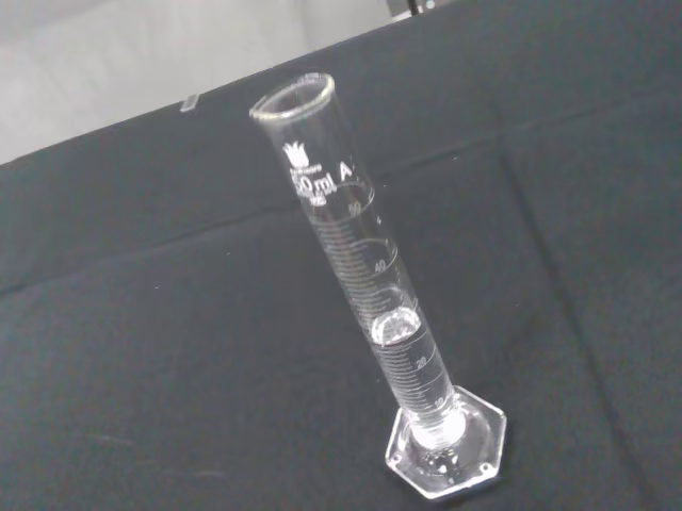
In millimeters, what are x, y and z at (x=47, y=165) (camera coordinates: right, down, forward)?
(-381, -117, 845)

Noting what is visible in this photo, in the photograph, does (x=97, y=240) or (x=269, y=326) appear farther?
(x=97, y=240)

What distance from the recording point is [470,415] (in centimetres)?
31.5

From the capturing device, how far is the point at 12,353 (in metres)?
0.532

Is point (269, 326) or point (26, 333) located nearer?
point (269, 326)

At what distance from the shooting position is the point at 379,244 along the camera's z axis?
23.9 cm

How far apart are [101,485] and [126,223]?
0.312m

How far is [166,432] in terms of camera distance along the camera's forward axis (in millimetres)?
400

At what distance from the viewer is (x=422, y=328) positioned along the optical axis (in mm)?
270

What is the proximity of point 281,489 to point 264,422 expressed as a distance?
4.8 cm

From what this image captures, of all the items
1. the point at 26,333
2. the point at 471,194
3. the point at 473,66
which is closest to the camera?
the point at 471,194

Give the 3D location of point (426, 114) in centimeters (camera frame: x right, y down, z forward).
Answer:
(7.5, -12.9, 59.2)

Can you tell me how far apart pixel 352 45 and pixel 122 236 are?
36.4 centimetres

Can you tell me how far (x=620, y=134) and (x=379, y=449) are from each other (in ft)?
0.953

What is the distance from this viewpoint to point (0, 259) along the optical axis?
67.7 cm

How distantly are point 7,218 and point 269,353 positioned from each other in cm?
48.5

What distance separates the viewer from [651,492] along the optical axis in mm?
273

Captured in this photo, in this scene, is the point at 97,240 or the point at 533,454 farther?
the point at 97,240

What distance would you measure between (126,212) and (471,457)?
18.48 inches

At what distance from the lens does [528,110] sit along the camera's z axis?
537 mm

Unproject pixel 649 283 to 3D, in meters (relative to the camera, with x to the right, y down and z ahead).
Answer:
(0.166, 0.015, 0.357)

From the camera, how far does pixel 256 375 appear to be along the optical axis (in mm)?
410

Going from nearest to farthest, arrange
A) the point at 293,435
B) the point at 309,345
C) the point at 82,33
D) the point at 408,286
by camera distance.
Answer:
the point at 408,286 → the point at 293,435 → the point at 309,345 → the point at 82,33
